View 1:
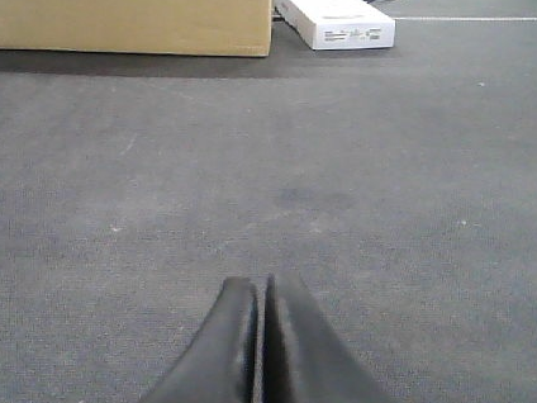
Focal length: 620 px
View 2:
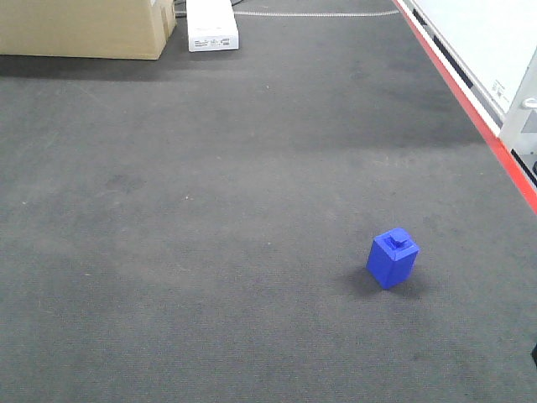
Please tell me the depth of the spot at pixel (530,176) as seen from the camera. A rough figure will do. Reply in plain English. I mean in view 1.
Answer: The image puts the spot at pixel (530,176) at a depth of 593 millimetres.
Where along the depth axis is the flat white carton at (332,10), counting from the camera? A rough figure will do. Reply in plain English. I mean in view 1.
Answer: The flat white carton at (332,10) lies at roughly 1103 millimetres from the camera.
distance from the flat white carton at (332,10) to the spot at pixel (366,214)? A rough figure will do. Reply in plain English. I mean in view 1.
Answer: The direct distance between the flat white carton at (332,10) and the spot at pixel (366,214) works out to 680 millimetres.
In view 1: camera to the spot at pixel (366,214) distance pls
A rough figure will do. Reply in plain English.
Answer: The distance from the camera to the spot at pixel (366,214) is 522 millimetres.
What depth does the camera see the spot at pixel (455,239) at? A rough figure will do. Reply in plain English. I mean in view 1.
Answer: From the lens, the spot at pixel (455,239) is about 489 millimetres away.
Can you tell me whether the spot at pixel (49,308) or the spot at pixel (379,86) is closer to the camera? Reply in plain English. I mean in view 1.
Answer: Of the spot at pixel (49,308) and the spot at pixel (379,86), the lower depth value goes to the spot at pixel (49,308).
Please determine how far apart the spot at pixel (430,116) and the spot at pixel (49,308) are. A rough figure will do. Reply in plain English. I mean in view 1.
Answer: Going straight from the spot at pixel (430,116) to the spot at pixel (49,308) covers 507 millimetres.
